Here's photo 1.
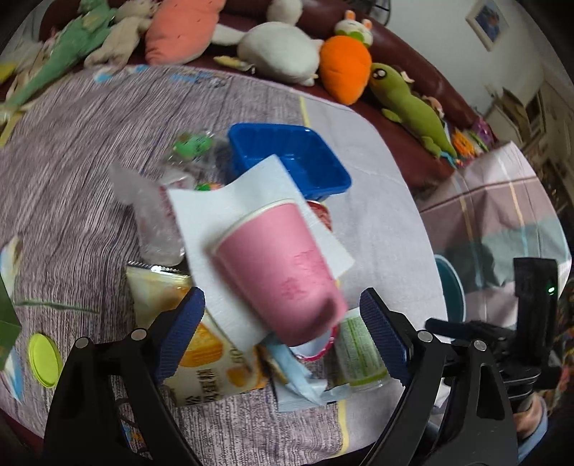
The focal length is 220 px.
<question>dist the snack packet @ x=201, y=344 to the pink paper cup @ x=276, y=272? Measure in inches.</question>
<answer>3 in.</answer>
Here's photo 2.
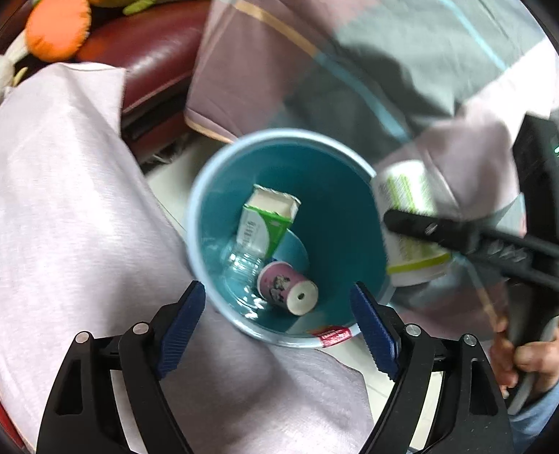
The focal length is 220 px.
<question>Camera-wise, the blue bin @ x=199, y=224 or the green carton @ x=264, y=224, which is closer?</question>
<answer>The blue bin.</answer>
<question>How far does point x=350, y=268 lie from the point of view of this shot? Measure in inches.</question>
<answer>13 in.</answer>
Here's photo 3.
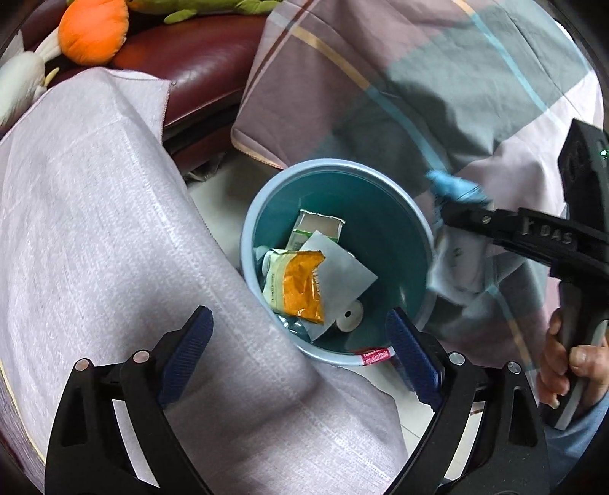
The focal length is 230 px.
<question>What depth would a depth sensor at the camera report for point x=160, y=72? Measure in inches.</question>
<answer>12 in.</answer>
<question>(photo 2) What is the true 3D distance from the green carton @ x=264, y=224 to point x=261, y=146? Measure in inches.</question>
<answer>5 in.</answer>
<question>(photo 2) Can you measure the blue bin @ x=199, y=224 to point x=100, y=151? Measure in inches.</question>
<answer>5 in.</answer>
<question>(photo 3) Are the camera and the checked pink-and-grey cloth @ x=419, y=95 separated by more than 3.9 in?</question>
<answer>Yep.</answer>
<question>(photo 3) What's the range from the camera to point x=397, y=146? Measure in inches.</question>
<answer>11 in.</answer>
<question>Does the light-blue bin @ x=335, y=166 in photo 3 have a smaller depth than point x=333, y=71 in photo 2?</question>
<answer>Nope.</answer>
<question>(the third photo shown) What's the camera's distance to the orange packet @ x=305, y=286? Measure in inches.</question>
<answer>12 in.</answer>
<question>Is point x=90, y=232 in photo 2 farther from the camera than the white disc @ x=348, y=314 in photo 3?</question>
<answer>Nope.</answer>
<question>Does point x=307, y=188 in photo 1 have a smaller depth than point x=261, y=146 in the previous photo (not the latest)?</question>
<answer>Nope.</answer>
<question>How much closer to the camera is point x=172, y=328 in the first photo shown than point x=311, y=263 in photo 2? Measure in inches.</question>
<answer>15 in.</answer>
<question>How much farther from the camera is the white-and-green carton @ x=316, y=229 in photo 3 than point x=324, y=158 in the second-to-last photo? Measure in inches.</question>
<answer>3 in.</answer>
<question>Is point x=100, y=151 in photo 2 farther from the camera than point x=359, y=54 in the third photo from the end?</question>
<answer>Nope.</answer>
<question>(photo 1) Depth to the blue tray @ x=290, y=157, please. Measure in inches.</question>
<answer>13 in.</answer>
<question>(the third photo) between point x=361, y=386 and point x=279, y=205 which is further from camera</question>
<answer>Point x=279, y=205.</answer>
